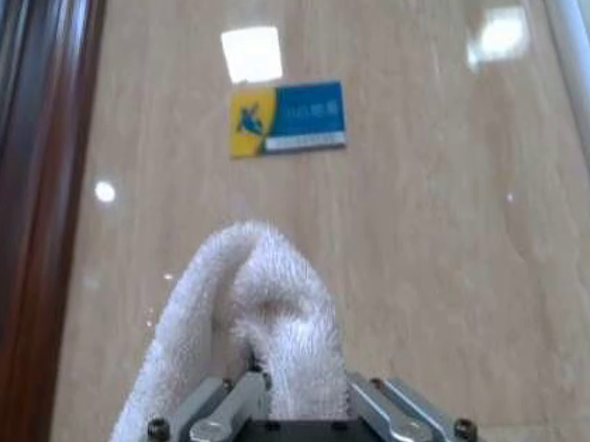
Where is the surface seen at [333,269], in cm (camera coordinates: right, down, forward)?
(3.6, 3.5, 44.4)

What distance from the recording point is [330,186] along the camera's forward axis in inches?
18.70

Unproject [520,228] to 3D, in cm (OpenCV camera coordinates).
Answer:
(21.7, 0.5, 45.2)

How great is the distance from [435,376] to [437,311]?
0.147 ft

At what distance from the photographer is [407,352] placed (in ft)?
1.369

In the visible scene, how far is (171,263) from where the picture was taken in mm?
458

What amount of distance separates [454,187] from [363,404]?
35.4 centimetres

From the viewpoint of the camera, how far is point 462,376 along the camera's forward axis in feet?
1.341

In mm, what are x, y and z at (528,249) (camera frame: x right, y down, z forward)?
(221, 20, 444)

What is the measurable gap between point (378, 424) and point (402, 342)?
0.960 ft

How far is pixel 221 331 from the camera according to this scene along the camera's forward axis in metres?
0.177

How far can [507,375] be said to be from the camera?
16.03 inches

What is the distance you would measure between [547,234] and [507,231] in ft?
0.119

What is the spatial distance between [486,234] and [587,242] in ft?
0.301

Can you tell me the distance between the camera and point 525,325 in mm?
421

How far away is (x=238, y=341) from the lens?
175 millimetres

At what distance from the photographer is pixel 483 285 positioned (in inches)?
17.13
